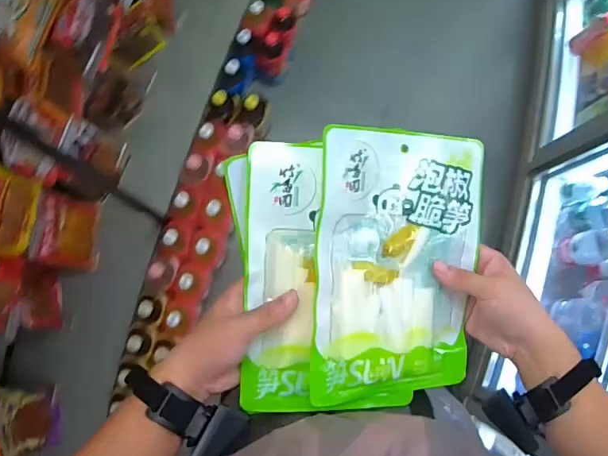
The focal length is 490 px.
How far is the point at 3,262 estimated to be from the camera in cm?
88.3

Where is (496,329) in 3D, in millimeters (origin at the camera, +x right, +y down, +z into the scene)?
(176, 92, 415)

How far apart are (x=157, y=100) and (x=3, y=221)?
593mm

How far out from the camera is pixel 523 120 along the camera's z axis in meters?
1.596

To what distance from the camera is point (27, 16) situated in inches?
27.50

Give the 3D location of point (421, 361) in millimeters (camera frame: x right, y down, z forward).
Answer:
(110, 125, 435)

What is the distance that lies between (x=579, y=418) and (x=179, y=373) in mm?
349

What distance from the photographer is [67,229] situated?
121.0cm

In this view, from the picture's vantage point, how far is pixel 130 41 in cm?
122.5

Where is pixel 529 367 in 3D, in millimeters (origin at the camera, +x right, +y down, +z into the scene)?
(211, 130, 408)

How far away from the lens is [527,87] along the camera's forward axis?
62.46 inches

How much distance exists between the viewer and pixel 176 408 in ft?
1.247

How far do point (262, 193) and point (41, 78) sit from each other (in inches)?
28.19

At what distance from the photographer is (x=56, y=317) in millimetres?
1233

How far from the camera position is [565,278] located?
128.4cm

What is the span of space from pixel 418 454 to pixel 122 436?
9.43 inches

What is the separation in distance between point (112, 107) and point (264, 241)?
3.487 feet
